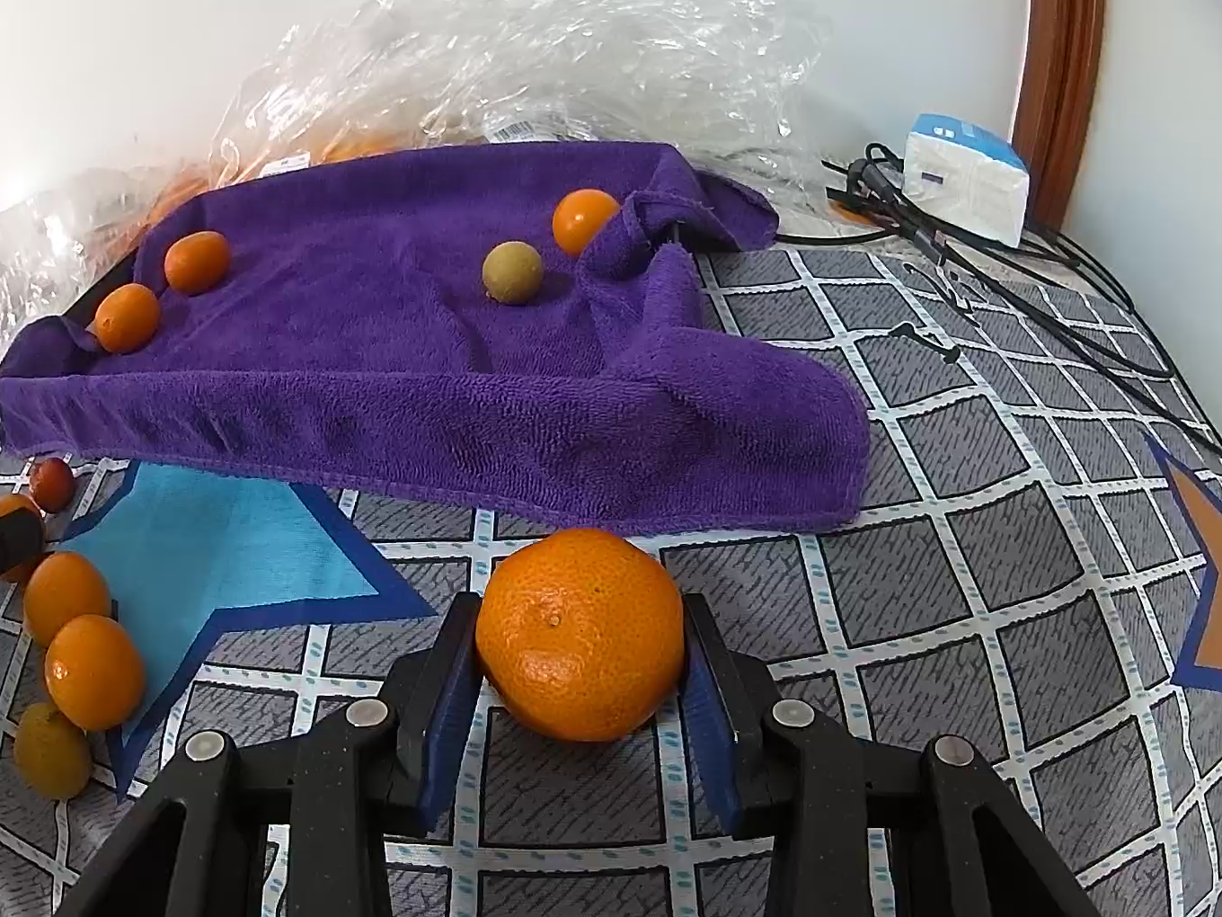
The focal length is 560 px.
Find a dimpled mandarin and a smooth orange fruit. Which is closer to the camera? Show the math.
Dimpled mandarin: at (586, 209), depth ≈ 21.1 cm
Smooth orange fruit: at (580, 616), depth ≈ 9.3 cm
Compare the depths: 9.3 < 21.1
Closer: smooth orange fruit
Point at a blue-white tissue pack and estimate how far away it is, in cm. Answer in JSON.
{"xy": [965, 177], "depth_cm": 25.1}
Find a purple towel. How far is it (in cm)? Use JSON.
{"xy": [351, 351], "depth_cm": 19.4}
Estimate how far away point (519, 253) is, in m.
0.196
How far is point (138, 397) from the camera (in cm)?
14.5
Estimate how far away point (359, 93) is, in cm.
31.8
